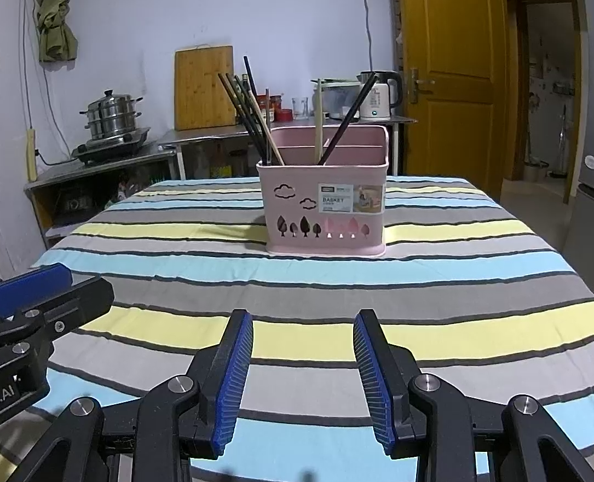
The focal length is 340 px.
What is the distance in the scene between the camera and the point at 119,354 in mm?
254

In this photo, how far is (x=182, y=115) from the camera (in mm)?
1603

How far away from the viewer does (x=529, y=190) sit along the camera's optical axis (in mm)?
2649

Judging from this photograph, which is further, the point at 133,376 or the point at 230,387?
the point at 133,376

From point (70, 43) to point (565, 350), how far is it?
209.3cm

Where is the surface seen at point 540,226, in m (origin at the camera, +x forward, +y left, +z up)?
(1.967, -1.747, 0.095)

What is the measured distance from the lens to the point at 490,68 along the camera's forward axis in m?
1.577

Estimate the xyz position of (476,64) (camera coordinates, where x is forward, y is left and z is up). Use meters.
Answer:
(1.548, -1.030, 1.015)

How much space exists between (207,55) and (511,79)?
2759mm

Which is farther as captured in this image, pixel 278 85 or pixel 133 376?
pixel 278 85

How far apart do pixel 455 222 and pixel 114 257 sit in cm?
47.6

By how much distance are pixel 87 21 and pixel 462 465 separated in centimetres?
207.8

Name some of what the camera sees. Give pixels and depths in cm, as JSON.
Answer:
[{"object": "pink utensil basket", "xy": [324, 208], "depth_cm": 37.4}, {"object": "open wooden door", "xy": [445, 48], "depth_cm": 147.2}, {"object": "striped table", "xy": [467, 306], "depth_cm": 28.1}]

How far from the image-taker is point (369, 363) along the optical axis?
0.092 m

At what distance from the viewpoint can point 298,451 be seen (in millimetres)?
177

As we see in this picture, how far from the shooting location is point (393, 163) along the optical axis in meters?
1.595

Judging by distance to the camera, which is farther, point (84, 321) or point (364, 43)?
point (364, 43)

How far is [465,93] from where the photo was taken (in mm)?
1607
